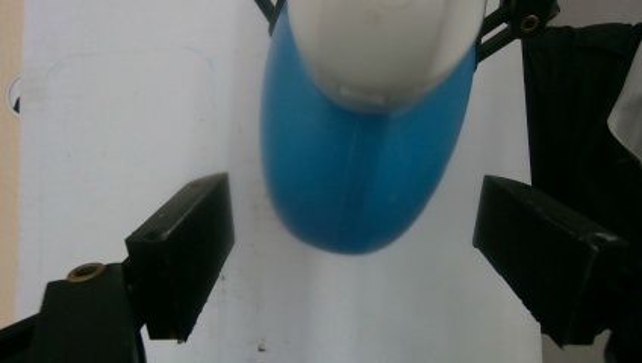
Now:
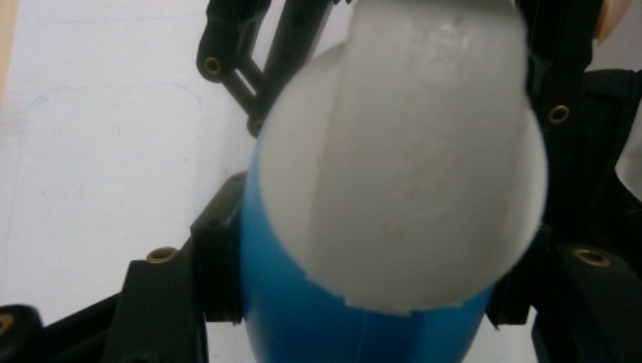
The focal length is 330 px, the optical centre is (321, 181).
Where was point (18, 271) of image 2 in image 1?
[54, 227]
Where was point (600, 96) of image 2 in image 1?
[596, 50]
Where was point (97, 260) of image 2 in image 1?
[125, 216]
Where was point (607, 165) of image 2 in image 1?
[600, 120]
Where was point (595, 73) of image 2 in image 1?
[593, 27]
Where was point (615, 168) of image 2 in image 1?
[607, 121]
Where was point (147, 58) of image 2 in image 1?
[157, 22]
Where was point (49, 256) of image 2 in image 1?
[80, 213]
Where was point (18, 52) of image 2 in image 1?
[31, 19]
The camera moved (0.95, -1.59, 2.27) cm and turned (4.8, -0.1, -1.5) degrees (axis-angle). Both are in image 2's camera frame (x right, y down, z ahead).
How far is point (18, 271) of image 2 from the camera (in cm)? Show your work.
Same point in image 1: (54, 227)
Lens distortion: small
Corrected for the turn = (54, 227) rotated by (-4.8, 0.1, 1.5) degrees = (50, 248)
Parallax in x = 50 - 18 = 32 px
Pixels from centre = 50 - 321 = -271 px
Depth = (focal length · move right - pixels from centre · move ahead) / parallax = (330 · 0.95 - (-271) · 2.27) / 32 = (313.5 - (-615.17)) / 32 = 928.67 / 32 = 29.0 cm
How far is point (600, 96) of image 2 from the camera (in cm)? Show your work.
Same point in image 1: (596, 50)
Lens distortion: small
Corrected for the turn = (596, 50) rotated by (-4.8, 0.1, 1.5) degrees = (592, 88)
Parallax in x = 592 - 600 = -8 px, too small to triangulate
Estimated depth ≈ 40.2 cm
